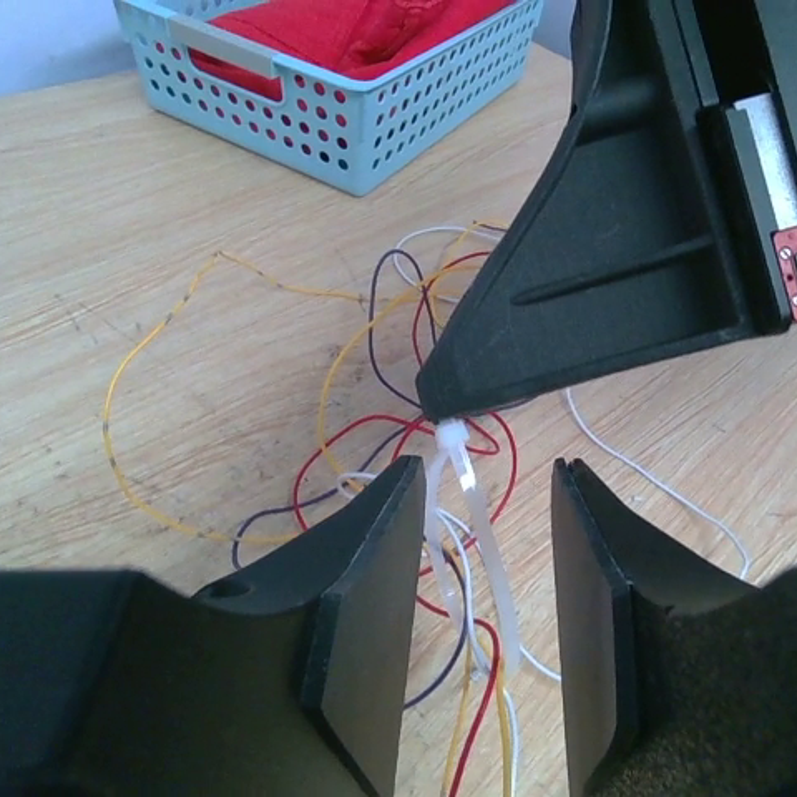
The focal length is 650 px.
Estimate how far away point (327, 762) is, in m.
0.07
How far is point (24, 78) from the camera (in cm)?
50.2
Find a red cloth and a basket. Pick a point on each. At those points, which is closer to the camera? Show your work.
Red cloth: at (334, 32), depth: about 49.8 cm
Basket: at (344, 132), depth: about 41.0 cm
Comparison: 41.0 < 49.8
Closer: basket
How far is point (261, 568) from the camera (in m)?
0.08
